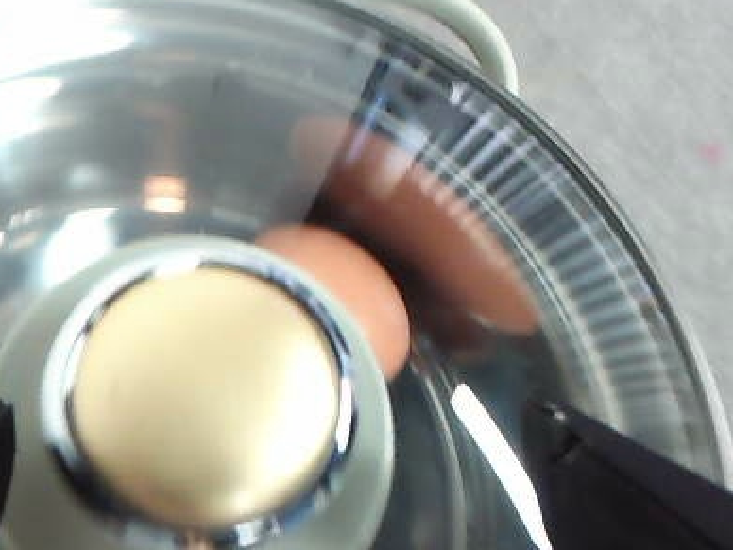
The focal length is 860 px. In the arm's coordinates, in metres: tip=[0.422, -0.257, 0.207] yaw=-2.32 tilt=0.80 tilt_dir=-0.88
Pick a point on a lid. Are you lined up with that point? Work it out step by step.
Lid: at (265, 267)
Where the gripper would land if it went straight down: (268, 424)
Error right in the picture ≈ -0.001 m
Error up in the picture ≈ 0.023 m
Picture right, in the arm's axes = (cos(yaw), sin(yaw)) = (cos(-2.32), sin(-2.32)) = (-0.681, -0.732)
Picture up, in the arm's axes = (-sin(yaw), cos(yaw)) = (0.732, -0.681)
Move = error right · picture right + error up · picture up = -0.001 · (-0.681, -0.732) + 0.023 · (0.732, -0.681) = (0.018, -0.015) m
New position = tip + move = (0.422, -0.257) + (0.018, -0.015) = (0.440, -0.272) m
Distance to move = √(0.018² + (-0.015)²) = 0.023 m
Lined up (within 0.02 m)? 0.023 ≥ 0.02, so no
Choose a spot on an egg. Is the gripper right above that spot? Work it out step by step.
Egg: at (337, 259)
Where the gripper would land if it went straight down: (268, 424)
Error right in the picture ≈ 0.033 m
Error up in the picture ≈ 0.072 m
Picture right, in the arm's axes = (cos(yaw), sin(yaw)) = (cos(-2.32), sin(-2.32)) = (-0.681, -0.732)
Picture up, in the arm's axes = (-sin(yaw), cos(yaw)) = (0.732, -0.681)
Move = error right · picture right + error up · picture up = 0.033 · (-0.681, -0.732) + 0.072 · (0.732, -0.681) = (0.030, -0.073) m
New position = tip + move = (0.422, -0.257) + (0.030, -0.073) = (0.452, -0.330) m
Distance to move = √(0.030² + (-0.073)²) = 0.079 m
Lined up (within 0.02 m)? 0.079 ≥ 0.02, so no
